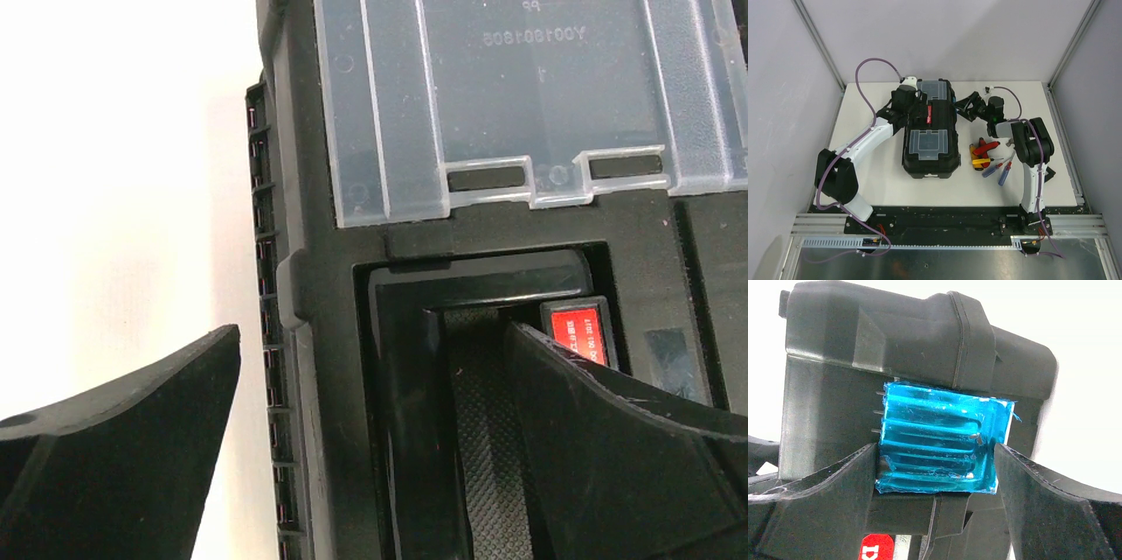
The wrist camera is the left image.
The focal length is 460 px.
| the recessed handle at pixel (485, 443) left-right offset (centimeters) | 3.3 right |
